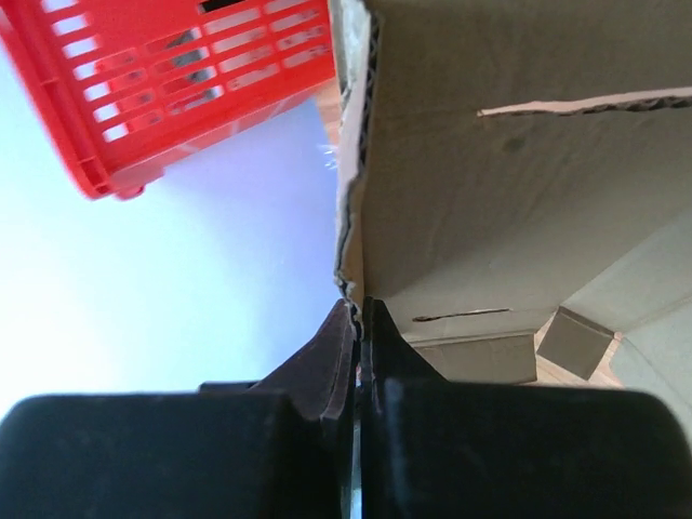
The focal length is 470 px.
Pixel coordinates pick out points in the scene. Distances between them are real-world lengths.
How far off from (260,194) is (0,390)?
0.45m

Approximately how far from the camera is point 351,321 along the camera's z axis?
120 mm

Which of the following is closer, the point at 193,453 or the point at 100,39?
the point at 193,453

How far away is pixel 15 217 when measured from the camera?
2.004 ft

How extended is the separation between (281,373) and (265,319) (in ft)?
2.10

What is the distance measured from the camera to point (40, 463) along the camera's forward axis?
3.2cm

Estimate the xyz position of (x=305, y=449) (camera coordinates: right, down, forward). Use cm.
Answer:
(-0.4, 1.9, 4.6)

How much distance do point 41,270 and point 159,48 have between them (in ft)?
1.40

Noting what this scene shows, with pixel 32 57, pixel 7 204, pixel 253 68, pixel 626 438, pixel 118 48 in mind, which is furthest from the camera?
pixel 7 204

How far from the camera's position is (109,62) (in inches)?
13.32

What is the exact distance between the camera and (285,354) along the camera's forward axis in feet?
2.42

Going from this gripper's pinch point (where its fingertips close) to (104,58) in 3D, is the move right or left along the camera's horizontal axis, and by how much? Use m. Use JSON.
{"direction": "left", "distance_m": 0.172}

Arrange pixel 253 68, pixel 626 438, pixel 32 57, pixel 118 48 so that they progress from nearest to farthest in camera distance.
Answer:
pixel 626 438 < pixel 32 57 < pixel 118 48 < pixel 253 68

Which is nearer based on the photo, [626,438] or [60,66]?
[626,438]

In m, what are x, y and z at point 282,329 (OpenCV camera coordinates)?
(-0.098, 0.109, 0.727)

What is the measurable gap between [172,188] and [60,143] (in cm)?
31.8

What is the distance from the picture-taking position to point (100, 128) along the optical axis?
34.0 centimetres

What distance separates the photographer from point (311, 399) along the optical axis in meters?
0.07

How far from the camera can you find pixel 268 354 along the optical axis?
0.73 metres

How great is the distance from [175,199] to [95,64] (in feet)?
1.06

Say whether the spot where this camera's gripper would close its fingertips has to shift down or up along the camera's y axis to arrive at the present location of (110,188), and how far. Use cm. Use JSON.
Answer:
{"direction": "up", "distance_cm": 7.2}

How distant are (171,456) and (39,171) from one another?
0.70m

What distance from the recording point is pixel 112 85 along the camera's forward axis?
1.120ft

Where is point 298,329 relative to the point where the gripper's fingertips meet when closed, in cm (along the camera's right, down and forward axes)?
(-7.1, 9.2, 58.4)

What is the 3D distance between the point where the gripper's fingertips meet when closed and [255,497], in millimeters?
118

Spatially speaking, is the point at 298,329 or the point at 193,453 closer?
the point at 193,453

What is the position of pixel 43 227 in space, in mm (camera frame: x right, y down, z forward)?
(-400, -42, 620)
